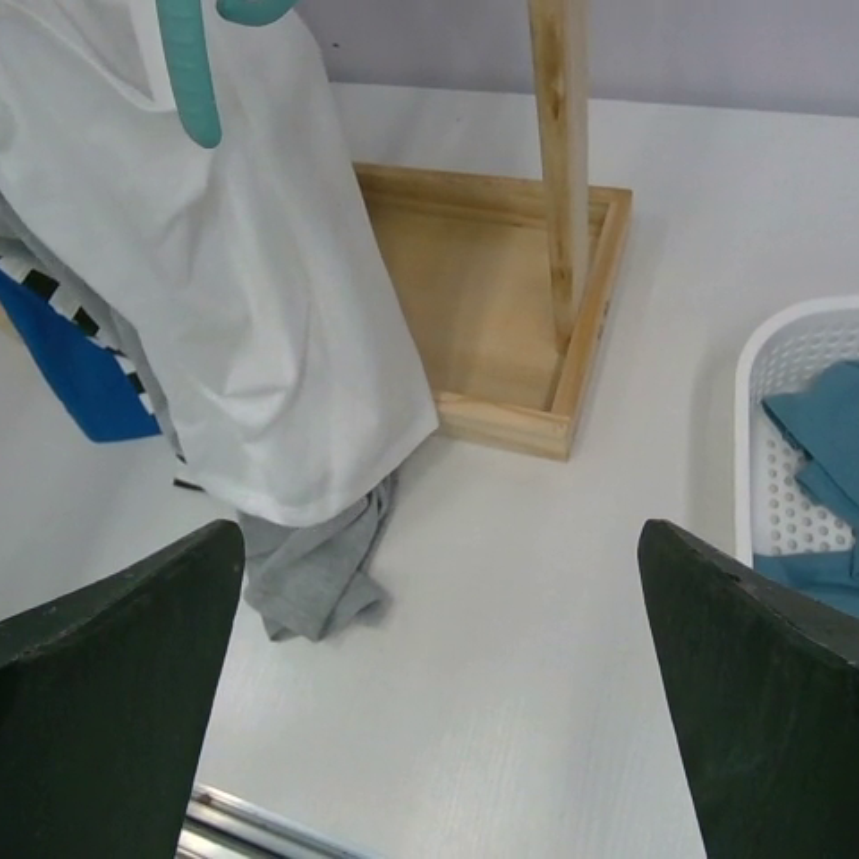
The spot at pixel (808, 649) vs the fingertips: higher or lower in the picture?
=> Lower.
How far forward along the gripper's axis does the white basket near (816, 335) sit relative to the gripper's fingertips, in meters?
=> About 0.293 meters.
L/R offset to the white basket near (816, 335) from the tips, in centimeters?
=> 26.2 centimeters to the right.
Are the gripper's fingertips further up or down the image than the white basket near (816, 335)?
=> Down.
